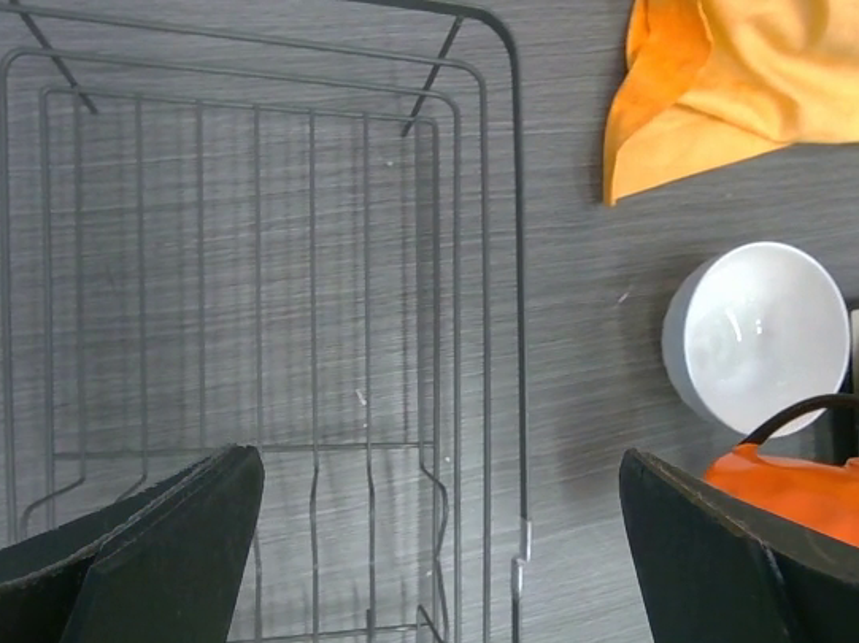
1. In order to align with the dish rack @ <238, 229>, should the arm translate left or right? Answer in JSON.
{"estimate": "left"}
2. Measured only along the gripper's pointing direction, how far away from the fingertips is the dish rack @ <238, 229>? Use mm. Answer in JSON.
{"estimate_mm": 221}
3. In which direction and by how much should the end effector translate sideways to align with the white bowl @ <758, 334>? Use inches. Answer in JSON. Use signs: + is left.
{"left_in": -8.5}
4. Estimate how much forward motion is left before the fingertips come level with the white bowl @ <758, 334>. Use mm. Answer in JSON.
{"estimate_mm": 218}
